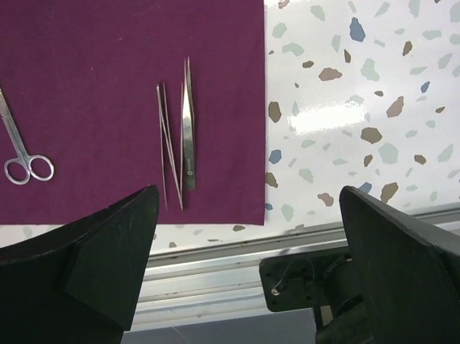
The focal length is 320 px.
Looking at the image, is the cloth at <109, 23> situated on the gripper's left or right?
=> left
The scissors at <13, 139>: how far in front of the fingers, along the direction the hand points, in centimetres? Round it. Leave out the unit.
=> 13
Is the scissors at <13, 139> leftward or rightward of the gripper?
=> left
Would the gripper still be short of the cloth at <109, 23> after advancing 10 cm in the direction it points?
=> Yes.
